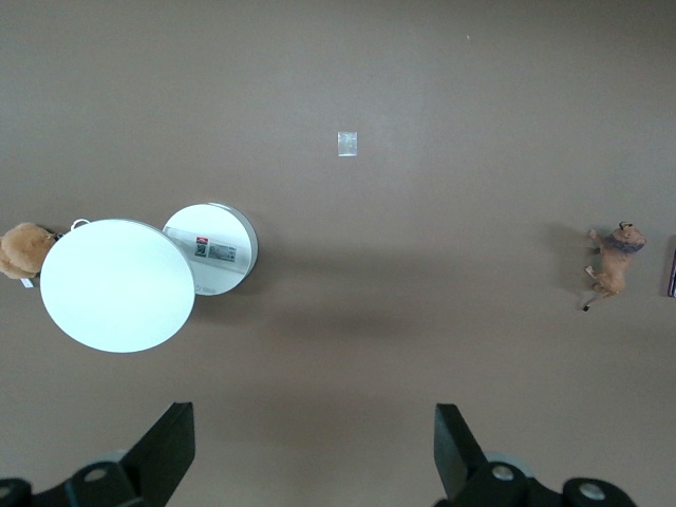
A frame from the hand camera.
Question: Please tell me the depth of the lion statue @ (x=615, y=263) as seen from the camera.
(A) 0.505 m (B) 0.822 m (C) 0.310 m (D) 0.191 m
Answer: A

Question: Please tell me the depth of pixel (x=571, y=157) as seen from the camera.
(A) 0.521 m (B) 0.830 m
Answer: A

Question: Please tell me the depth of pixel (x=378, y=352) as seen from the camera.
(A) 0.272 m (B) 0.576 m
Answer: B

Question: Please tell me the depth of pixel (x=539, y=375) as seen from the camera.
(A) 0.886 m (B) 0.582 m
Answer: B

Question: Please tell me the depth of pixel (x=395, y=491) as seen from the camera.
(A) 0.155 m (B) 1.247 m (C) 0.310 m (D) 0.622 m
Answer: D

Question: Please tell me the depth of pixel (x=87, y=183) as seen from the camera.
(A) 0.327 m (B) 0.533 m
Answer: B

